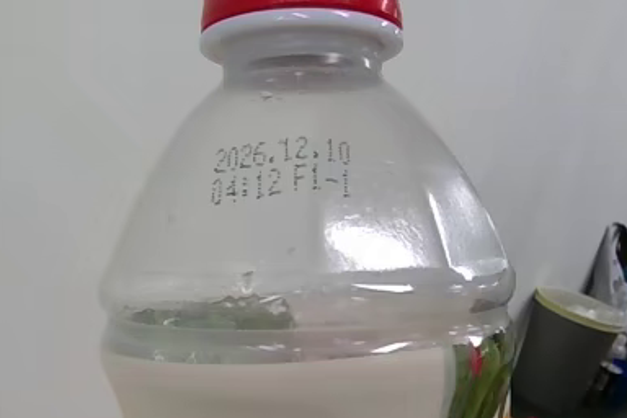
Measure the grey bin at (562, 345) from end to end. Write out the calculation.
Physical span: about 27.6 cm
Edge pixels: (552, 410), (583, 295)
Apparent span = sqrt((583 - 552)^2 + (410 - 295)^2) = 119 px
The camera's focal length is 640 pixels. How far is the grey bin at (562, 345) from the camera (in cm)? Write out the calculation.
Depth = focal length * physical span / apparent span = 640 * 27.6 / 119 = 148.4 cm
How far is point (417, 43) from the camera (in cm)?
56.7
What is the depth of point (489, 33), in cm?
67.6
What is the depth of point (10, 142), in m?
0.307
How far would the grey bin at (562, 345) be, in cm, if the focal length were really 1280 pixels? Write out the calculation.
Depth = focal length * physical span / apparent span = 1280 * 27.6 / 119 = 296.9 cm
